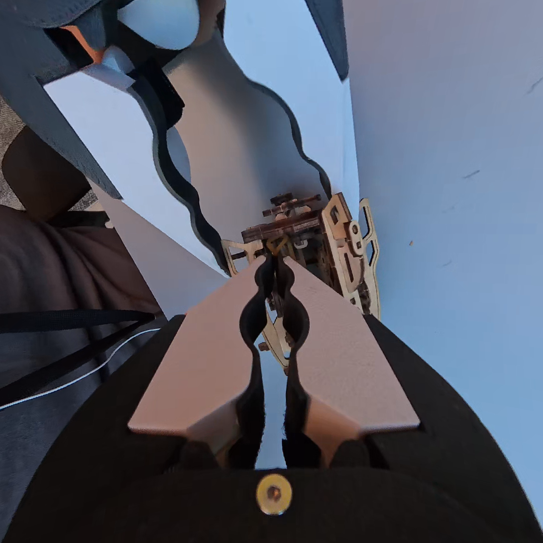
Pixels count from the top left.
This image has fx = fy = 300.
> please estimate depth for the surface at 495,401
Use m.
0.196 m
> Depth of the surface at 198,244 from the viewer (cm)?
13.7 cm
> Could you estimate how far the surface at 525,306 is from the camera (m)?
0.177 m
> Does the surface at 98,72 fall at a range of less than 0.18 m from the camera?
yep
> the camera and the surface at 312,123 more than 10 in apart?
nope
